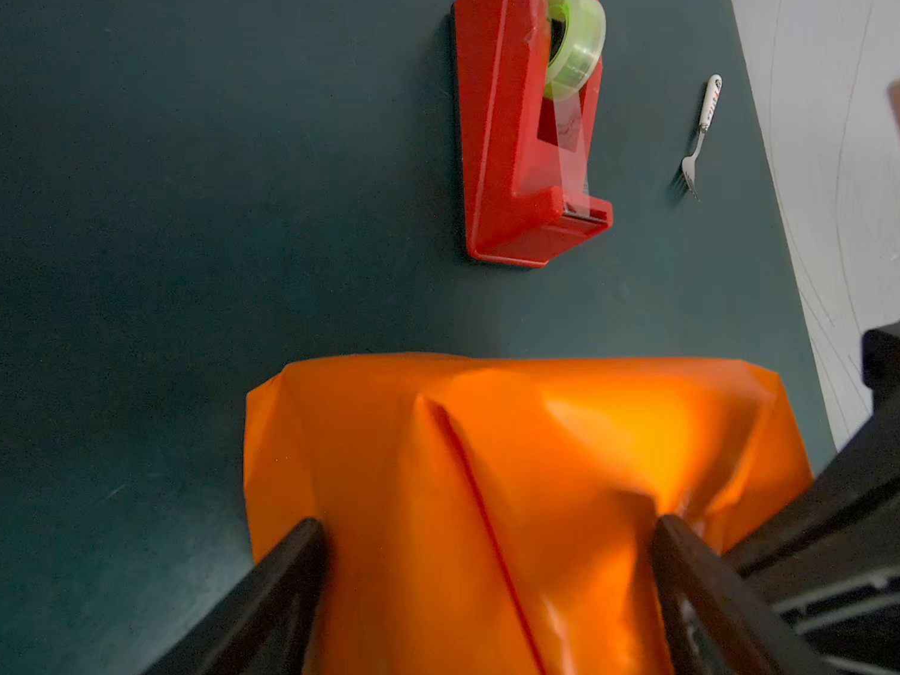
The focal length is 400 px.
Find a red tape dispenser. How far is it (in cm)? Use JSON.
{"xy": [529, 15], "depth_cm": 19.4}
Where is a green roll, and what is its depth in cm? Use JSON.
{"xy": [577, 20], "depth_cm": 19.1}
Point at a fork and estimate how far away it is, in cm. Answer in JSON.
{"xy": [717, 80], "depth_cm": 45.1}
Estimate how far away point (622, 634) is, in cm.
8.1
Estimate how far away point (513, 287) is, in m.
0.250
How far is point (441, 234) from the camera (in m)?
0.225
